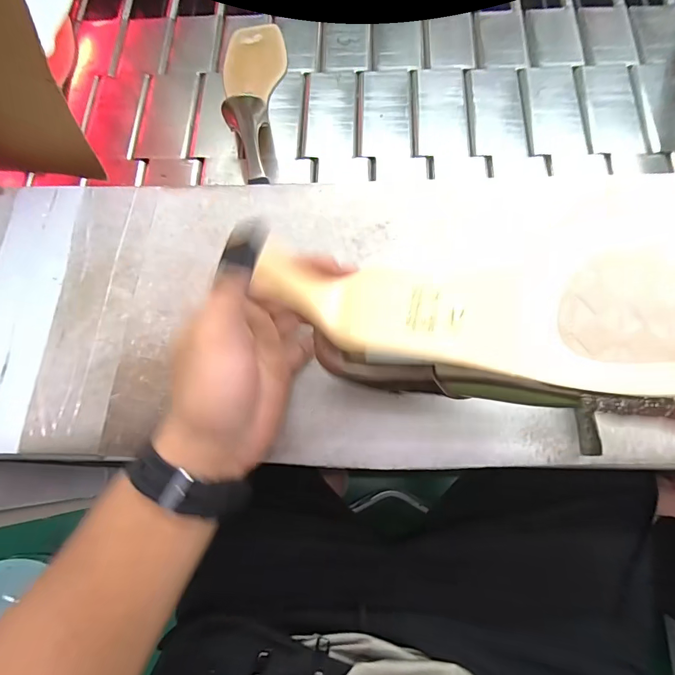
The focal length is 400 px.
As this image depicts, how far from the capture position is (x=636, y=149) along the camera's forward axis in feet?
1.415

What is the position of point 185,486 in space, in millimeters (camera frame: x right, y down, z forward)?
(-82, 81, 213)

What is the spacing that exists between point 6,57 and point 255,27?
12.08 inches

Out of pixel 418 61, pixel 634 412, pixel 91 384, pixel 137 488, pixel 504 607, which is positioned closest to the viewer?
pixel 137 488

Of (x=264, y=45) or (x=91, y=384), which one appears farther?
(x=264, y=45)

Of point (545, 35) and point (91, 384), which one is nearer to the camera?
point (91, 384)

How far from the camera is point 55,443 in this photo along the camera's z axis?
307 mm

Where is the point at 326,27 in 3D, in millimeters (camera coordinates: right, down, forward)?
(-15, -394, 504)

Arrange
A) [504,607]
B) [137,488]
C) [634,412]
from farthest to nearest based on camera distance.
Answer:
[504,607], [634,412], [137,488]

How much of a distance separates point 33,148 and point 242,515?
41.8 cm

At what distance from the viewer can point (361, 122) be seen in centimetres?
45.5

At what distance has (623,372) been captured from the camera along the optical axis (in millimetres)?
155

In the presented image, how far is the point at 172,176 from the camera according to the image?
1.439 ft

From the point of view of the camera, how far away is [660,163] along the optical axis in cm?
43.2

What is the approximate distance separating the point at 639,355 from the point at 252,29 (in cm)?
56.9

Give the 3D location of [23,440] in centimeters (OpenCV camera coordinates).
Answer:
(-24.5, 8.1, 30.8)

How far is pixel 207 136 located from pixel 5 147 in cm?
18.9

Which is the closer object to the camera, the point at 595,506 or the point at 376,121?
the point at 595,506

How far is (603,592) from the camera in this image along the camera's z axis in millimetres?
384

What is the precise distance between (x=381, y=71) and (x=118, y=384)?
45.5 centimetres

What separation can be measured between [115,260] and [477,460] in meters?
0.347

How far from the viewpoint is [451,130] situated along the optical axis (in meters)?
0.449

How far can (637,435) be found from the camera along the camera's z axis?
0.970 feet
